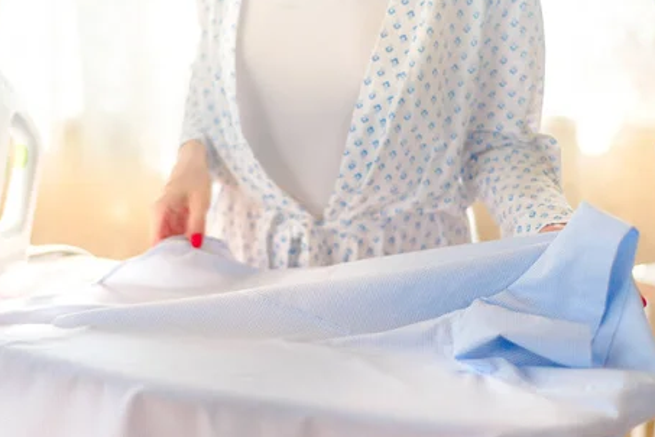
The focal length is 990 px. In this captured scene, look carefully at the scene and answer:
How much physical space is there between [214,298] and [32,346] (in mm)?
151

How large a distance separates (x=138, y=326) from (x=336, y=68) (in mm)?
394

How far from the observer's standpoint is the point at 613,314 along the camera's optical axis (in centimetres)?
73

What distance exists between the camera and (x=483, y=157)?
1.08m

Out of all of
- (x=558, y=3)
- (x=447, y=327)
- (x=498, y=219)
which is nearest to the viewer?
(x=447, y=327)

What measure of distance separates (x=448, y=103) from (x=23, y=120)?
0.51 metres

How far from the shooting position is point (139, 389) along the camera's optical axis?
677 mm

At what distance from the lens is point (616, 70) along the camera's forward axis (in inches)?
70.1

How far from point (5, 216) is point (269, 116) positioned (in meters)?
0.36

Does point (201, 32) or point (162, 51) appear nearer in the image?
point (201, 32)

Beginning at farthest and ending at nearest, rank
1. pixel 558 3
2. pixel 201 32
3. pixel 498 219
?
pixel 558 3
pixel 201 32
pixel 498 219

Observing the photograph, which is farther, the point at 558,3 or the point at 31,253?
the point at 558,3

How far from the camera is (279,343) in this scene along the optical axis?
0.78 metres

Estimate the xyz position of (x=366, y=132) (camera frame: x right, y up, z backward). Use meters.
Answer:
(0.04, 0.09, -1.04)

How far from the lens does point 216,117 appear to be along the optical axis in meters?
1.17

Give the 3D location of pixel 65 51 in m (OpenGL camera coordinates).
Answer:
(-0.51, 0.33, -1.91)

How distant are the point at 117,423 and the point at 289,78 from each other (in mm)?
512

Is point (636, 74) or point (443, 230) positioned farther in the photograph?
point (636, 74)

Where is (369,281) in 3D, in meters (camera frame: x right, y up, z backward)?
(0.03, -0.05, -0.82)

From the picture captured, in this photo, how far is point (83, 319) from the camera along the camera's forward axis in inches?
32.0

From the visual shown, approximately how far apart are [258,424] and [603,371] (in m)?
0.24

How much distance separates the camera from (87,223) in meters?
1.97

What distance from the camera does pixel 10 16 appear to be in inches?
73.7
